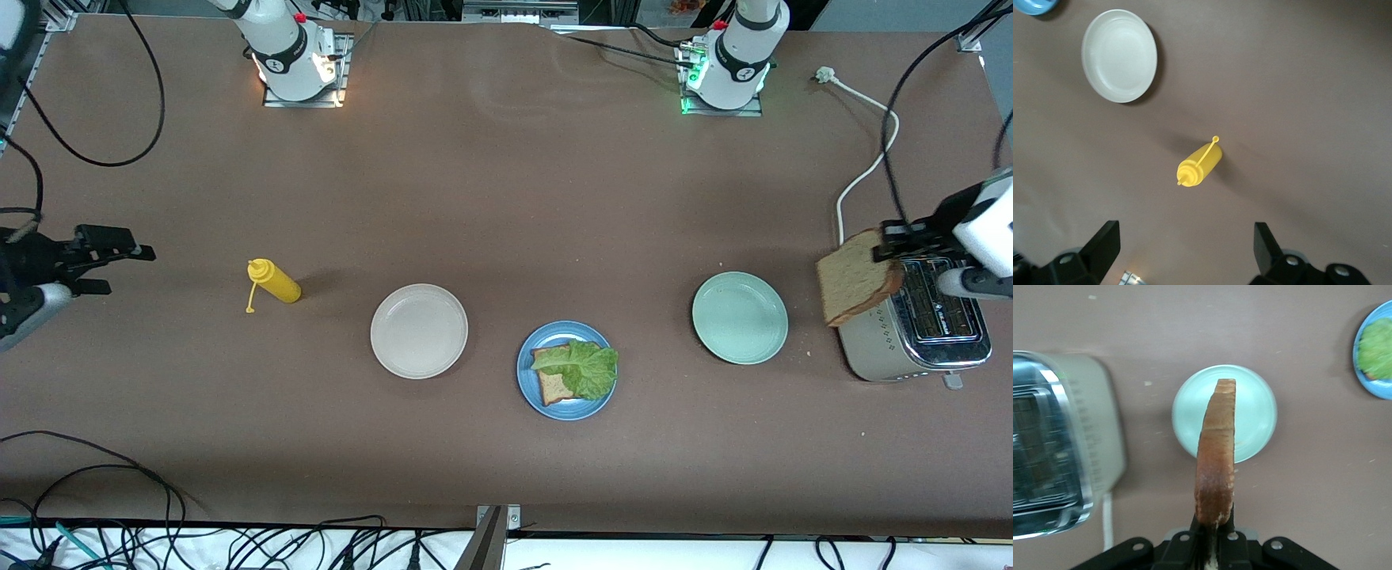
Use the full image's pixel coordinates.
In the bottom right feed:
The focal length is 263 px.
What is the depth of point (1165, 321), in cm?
48.8
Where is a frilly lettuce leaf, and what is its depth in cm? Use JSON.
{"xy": [1388, 350], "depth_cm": 50.4}
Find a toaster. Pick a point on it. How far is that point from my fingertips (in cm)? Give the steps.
Where the fingertips would meet: at (1214, 516), depth ≈ 16.4 cm
Toaster: at (1054, 455), depth ≈ 34.1 cm
Forward = object depth - fingertip depth = 34.1 - 16.4 = 17.7 cm
Right of the fingertips ≈ -22.3 cm
Down from the fingertips ≈ -1.2 cm
Total distance = √(forward² + right² + down²) = √(17.7² + (-22.3)² + (-1.2)²) = 28.5 cm
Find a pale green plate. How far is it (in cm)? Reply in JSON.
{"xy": [1255, 413], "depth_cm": 53.2}
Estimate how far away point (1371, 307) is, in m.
0.521
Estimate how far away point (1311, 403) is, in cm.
55.0
